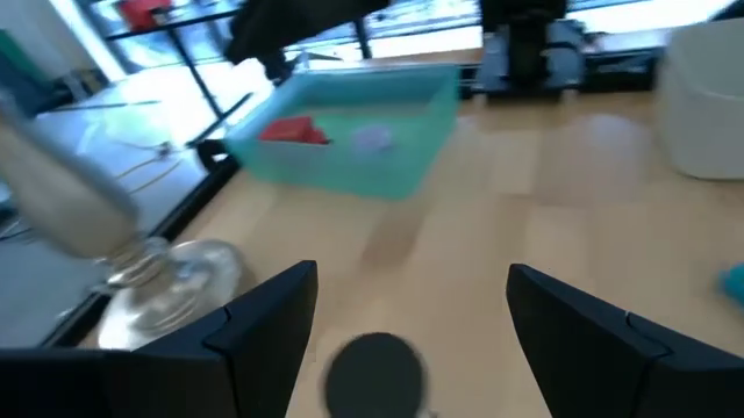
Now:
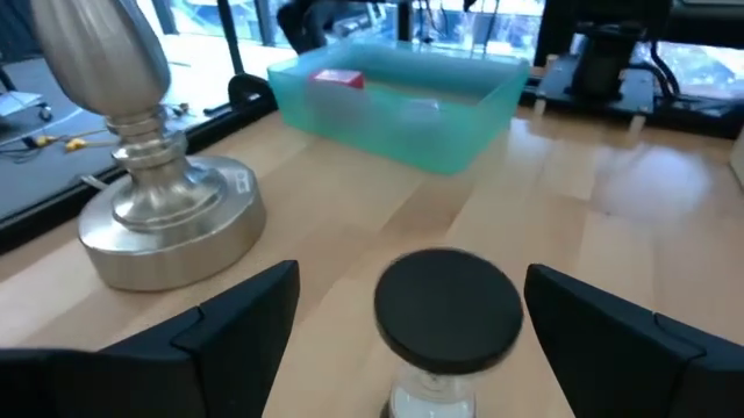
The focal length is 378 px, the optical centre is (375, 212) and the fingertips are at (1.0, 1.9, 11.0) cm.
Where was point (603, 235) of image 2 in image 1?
[545, 227]
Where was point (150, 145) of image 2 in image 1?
[141, 264]
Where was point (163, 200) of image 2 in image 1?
[166, 303]
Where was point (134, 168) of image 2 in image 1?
[134, 287]
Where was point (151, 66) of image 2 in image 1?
[117, 205]
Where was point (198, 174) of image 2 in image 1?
[187, 267]
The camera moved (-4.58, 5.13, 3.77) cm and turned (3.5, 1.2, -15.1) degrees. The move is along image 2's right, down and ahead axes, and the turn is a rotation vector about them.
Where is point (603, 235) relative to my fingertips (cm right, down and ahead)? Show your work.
In image 1: (545, 227)
Lens distortion: small
With the camera's turn undone = (545, 227) rotated by (-3.5, -1.2, 15.1) degrees = (524, 292)
Parallax in x = 524 - 603 = -79 px
Pixels from centre = 524 - 375 = 149 px
Depth = (focal length × move right - pixels from centre × move ahead) / parallax = (378 × (-4.58) - 149 × 3.77) / (-79) = (-1731.24 - 561.73) / (-79) = -2292.97 / (-79) = 29.0 cm
Right of the camera ≈ 17.7 cm
Down from the camera ≈ 1.7 cm
Offset = (right, down, depth) - fingertips = (17.7, 1.7, 29.0) - (1.0, 1.9, 11.0) = (16.7, -0.2, 18.0) cm
Between the fingers? no
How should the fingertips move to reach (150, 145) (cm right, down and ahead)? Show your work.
In image 1: (141, 264)
Lens distortion: small
With the camera's turn undone = (141, 264) rotated by (-3.5, -1.2, 15.1) degrees = (120, 223)
Parallax in y = 223 - 145 = 78 px
Pixels from centre = 223 - 212 = 11 px
Depth = (focal length × move down - pixels from centre × move ahead) / parallax = (378 × 5.13 - 11 × 3.77) / 78 = (1939.14 - 41.47) / 78 = 1897.67 / 78 = 24.3 cm
Right of the camera ≈ -14.6 cm
Down from the camera ≈ -4.4 cm
Offset = (right, down, depth) - fingertips = (-14.6, -4.4, 24.3) - (1.0, 1.9, 11.0) = (-15.6, -6.3, 13.3) cm
Between the fingers? no
